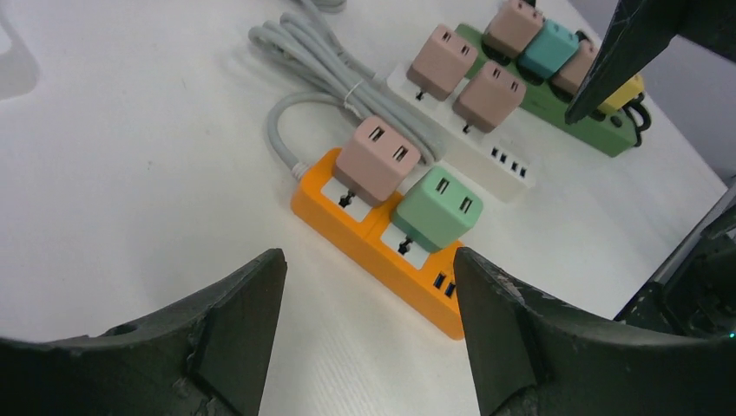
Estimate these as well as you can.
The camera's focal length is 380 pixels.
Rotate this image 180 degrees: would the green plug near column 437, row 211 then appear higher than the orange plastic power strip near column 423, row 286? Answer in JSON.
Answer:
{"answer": "no"}
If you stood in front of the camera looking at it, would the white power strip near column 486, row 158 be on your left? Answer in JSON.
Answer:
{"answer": "yes"}
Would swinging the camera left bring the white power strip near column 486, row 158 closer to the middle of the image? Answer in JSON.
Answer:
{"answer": "no"}
